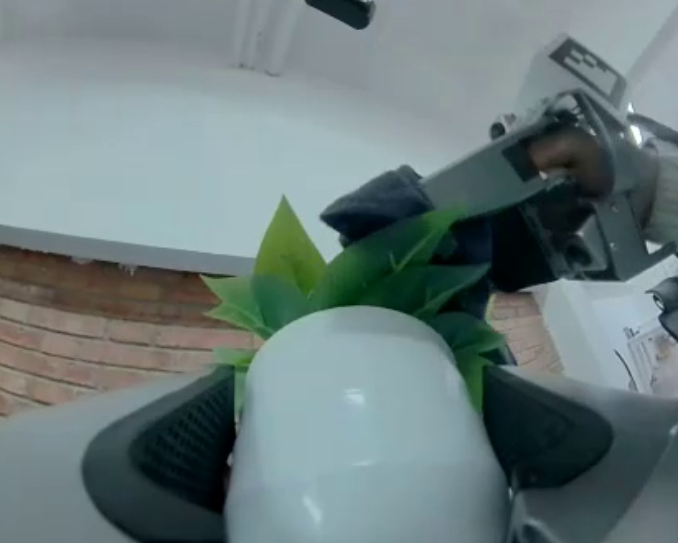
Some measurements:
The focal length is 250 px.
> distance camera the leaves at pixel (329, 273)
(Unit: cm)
11.0 centimetres
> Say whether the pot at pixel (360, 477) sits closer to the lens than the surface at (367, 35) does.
yes
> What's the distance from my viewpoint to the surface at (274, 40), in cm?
110.8 centimetres
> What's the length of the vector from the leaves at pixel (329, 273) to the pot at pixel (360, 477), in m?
0.077 metres
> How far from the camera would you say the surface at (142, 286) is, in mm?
583 millimetres
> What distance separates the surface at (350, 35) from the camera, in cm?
125.1 centimetres
